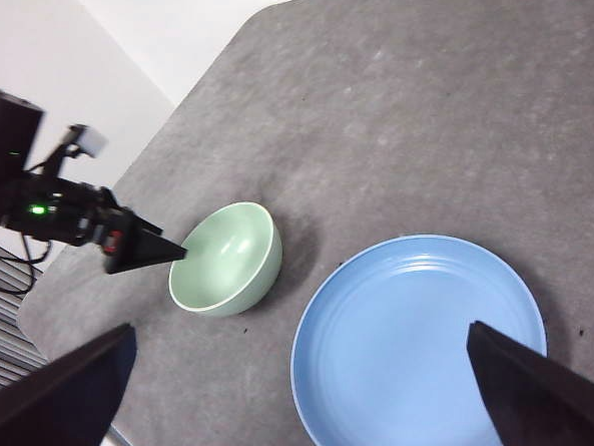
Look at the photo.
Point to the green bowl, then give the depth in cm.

<227, 260>, 54.4 cm

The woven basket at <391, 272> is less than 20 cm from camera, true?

not in frame

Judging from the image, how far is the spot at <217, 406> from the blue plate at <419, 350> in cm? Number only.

20.1

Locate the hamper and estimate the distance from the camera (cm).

not in frame

